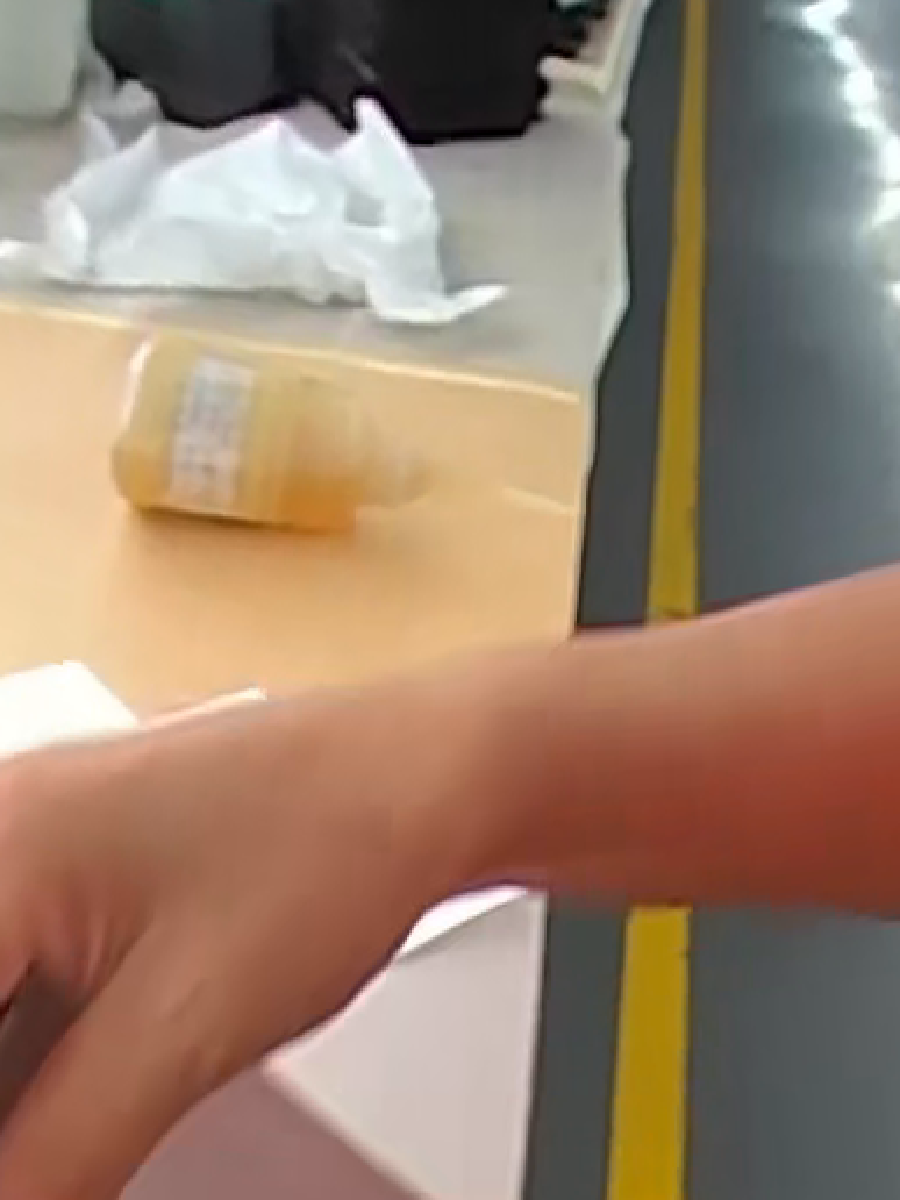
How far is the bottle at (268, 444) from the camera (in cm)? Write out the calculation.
Opposite edges: (120, 424), (425, 466)
True span ≈ 12.2 cm
Span in the image = √((425 - 120)² + (466 - 424)²) = 308 px
Focal length ≈ 1690 px
Distance = focal length · true span / span in the image = 1690 · 12.2 / 308 = 66.9 cm
